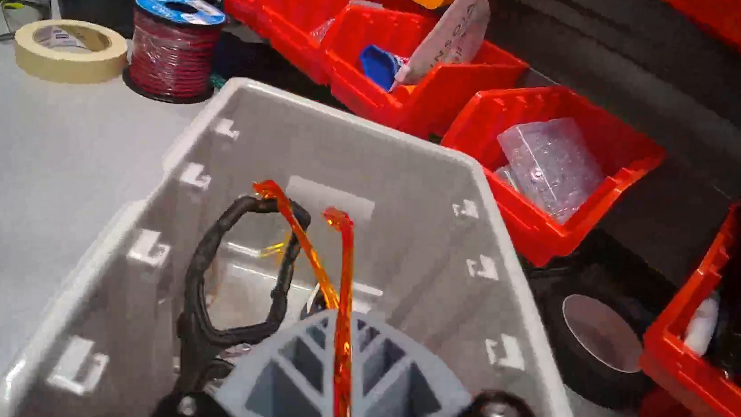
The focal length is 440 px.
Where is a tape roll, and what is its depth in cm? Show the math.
Pixel: (47, 47)
Edges: (15, 51), (126, 51)
Size in pixels = 126 - 15 = 111 px
Physical size ~ 10.9 cm
Distance from the camera = focal length * physical size / size in pixels = 440 * 10.9 / 111 = 43.2 cm
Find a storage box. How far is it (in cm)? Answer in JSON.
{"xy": [435, 260], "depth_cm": 24.6}
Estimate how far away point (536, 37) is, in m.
0.403
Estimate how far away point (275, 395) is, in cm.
8.8
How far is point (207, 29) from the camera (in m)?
0.418
